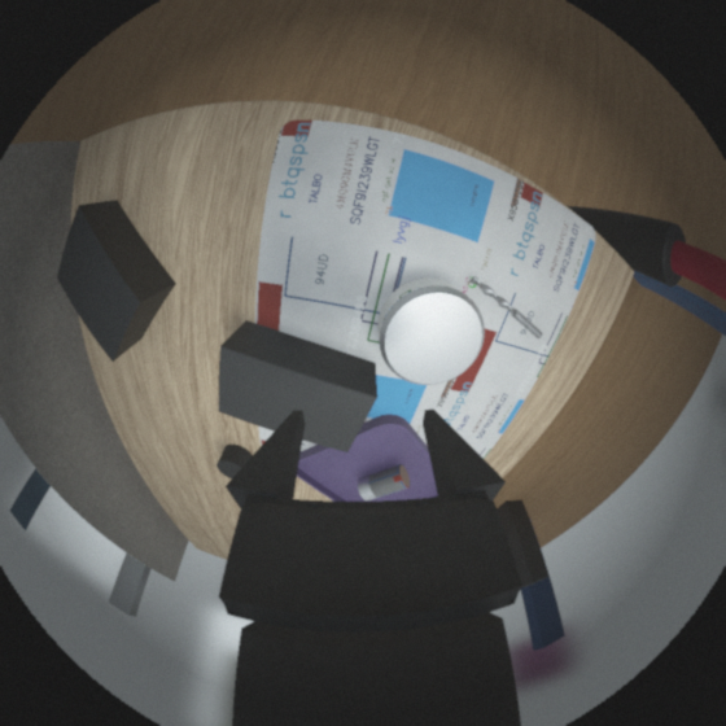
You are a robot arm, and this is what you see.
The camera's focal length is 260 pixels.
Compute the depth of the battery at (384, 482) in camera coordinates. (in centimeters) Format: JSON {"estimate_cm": 29.5}
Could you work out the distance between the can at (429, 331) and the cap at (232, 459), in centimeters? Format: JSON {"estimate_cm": 28.3}
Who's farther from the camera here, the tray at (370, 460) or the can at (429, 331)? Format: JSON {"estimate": "tray"}
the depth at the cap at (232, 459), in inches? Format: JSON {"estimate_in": 11.4}
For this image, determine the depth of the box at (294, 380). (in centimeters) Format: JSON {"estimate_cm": 18.7}
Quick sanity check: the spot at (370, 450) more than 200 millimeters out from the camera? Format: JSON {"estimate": true}
